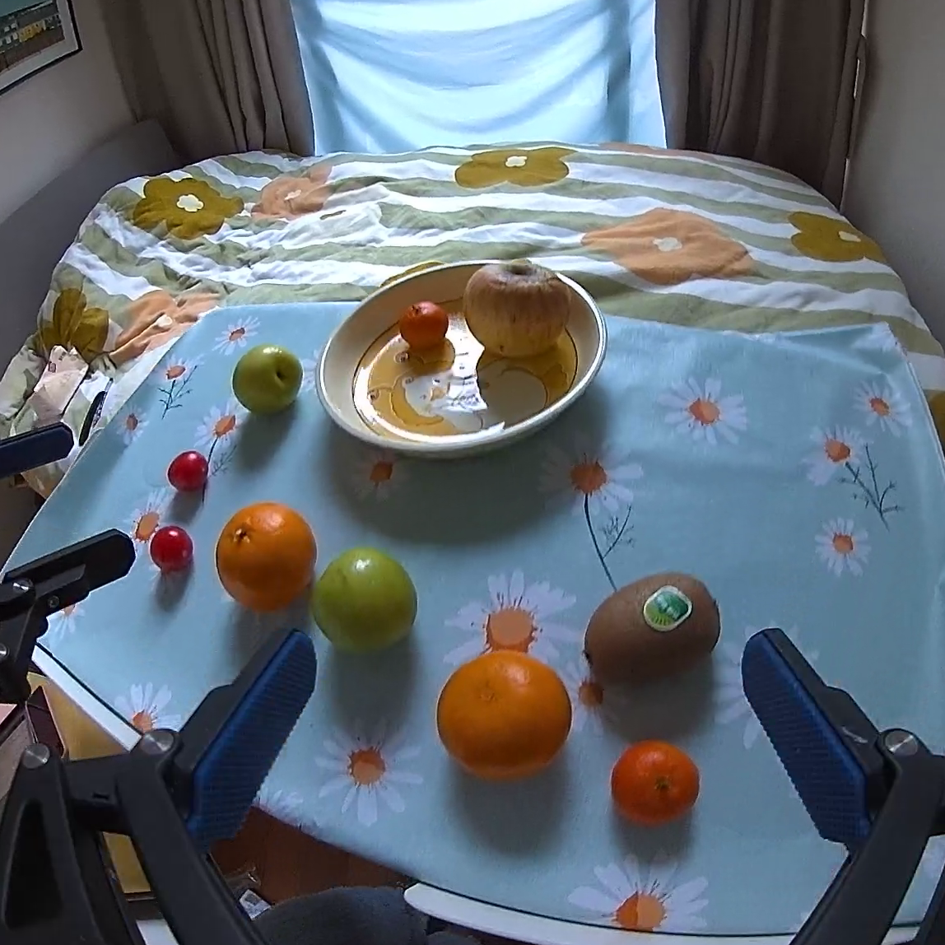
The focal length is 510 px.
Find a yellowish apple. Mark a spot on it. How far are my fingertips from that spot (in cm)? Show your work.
Where the fingertips would meet: pixel (530, 630), depth ~ 12.9 cm
Yellowish apple: pixel (518, 309), depth ~ 30.4 cm
Forward = object depth - fingertip depth = 30.4 - 12.9 = 17.5 cm
Right of the fingertips ~ -0.6 cm
Down from the fingertips ~ -15.0 cm
Distance = sqrt(forward**2 + right**2 + down**2) = sqrt(17.5**2 + (-0.6)**2 + (-15.0)**2) = 23.1 cm
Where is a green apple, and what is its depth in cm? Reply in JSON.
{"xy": [363, 600], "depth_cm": 21.7}
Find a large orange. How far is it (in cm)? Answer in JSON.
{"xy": [505, 713], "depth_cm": 18.5}
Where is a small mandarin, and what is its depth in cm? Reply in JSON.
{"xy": [425, 324], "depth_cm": 34.9}
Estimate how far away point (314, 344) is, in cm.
40.0
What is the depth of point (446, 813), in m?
0.199
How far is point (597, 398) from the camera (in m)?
0.337
